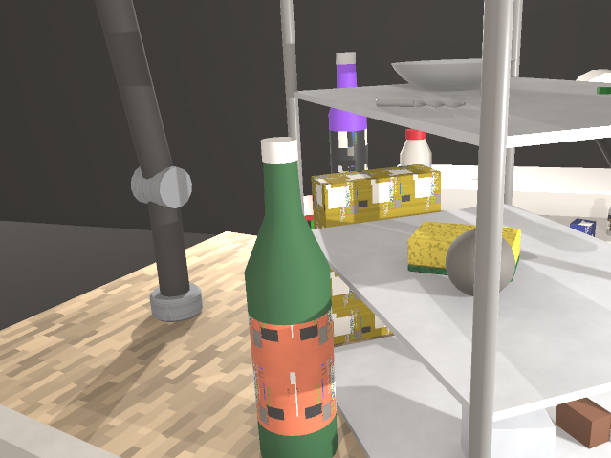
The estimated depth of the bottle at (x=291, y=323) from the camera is 49.7 centimetres.
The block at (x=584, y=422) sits 53.6 centimetres from the camera.
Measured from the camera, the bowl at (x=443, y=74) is 52.9 centimetres away.
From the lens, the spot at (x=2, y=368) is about 76.1 centimetres away.
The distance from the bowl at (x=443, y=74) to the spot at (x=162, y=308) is 52.8 centimetres.
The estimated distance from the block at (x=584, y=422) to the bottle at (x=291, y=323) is 29.2 centimetres.
